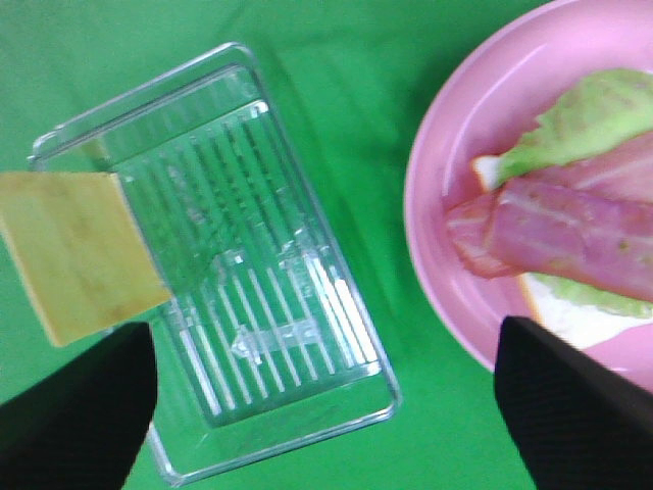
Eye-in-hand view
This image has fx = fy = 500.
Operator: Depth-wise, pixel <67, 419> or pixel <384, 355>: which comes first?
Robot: Closer: pixel <67, 419>
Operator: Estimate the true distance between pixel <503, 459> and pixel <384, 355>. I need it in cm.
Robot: Roughly 8.8 centimetres.
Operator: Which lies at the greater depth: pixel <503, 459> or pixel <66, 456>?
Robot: I'd go with pixel <503, 459>.
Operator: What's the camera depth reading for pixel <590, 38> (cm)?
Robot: Roughly 25.3 centimetres.
